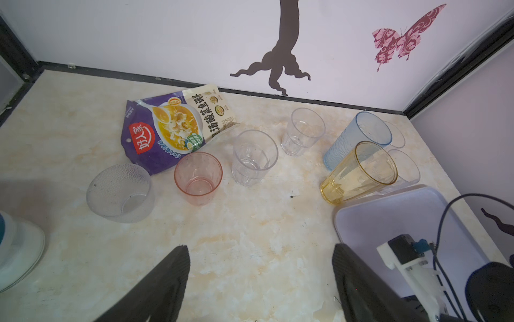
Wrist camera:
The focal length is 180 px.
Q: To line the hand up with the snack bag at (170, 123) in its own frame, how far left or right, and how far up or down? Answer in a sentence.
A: The sideways and vertical offset from the gripper's axis to the snack bag at (170, 123) is 0.192 m left and 0.035 m down.
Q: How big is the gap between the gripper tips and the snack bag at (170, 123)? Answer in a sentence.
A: Right now, the snack bag at (170, 123) is 0.376 m from the gripper tips.
